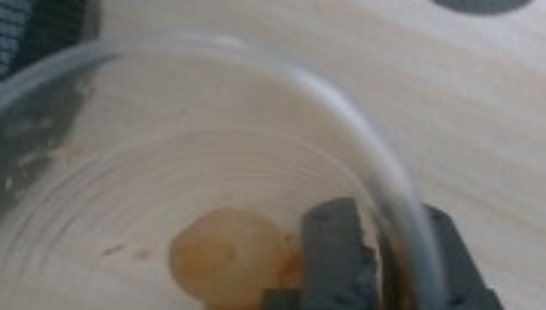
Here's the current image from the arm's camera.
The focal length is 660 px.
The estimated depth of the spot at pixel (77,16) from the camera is 0.205 metres.
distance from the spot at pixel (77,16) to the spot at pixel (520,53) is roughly 0.135 metres
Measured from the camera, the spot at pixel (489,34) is 0.205 metres away.
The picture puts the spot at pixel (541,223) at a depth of 0.175 metres.
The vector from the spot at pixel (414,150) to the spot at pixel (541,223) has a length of 0.040 metres.
